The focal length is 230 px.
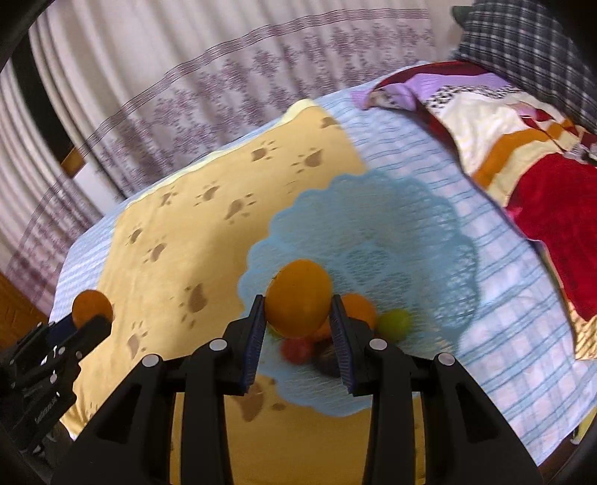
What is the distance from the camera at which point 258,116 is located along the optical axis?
769mm

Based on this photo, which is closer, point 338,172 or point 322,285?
point 322,285

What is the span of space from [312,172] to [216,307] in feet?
0.80

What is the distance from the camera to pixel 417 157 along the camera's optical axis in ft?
0.98

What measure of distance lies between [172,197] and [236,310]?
38.0cm

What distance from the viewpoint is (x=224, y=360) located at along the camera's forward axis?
72 millimetres

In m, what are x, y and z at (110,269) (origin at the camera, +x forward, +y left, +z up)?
(0.432, 0.461, -0.060)

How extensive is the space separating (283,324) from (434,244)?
14.7cm

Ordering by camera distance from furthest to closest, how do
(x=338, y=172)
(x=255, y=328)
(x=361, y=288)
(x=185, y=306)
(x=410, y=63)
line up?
1. (x=410, y=63)
2. (x=338, y=172)
3. (x=185, y=306)
4. (x=361, y=288)
5. (x=255, y=328)

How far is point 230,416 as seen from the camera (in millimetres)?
175

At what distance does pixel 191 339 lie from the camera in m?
0.26

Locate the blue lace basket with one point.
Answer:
[429, 239]

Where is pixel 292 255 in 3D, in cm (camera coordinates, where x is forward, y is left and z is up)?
(25.3, 0.4, -1.1)

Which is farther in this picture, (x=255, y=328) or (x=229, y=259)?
(x=229, y=259)

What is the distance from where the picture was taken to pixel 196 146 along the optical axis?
845 mm

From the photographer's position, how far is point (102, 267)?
0.47 meters

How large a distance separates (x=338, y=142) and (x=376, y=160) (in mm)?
83

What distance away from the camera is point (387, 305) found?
19.1 cm
